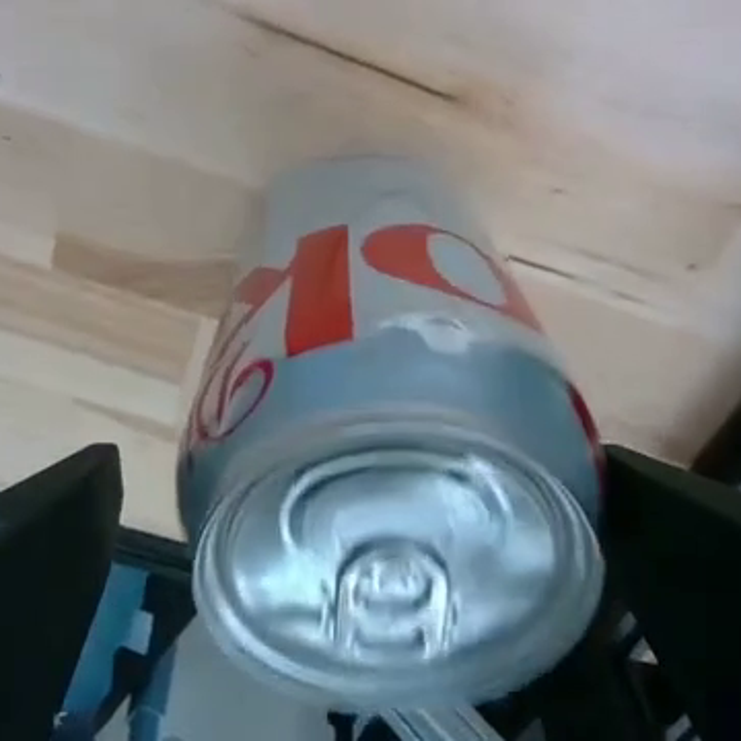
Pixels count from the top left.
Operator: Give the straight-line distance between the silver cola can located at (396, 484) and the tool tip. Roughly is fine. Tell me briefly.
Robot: The gap is 19 mm.
